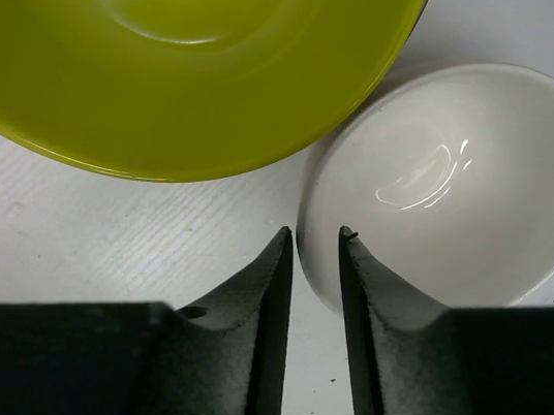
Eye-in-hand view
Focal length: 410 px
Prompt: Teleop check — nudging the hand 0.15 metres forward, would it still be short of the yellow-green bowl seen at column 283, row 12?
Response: Nope.

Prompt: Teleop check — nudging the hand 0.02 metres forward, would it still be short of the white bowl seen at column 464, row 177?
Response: Yep.

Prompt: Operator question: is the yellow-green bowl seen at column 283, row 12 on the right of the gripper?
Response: Nope.

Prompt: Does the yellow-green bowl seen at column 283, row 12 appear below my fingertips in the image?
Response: Nope.

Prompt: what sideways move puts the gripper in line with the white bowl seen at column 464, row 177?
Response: Right: 0.067 metres.

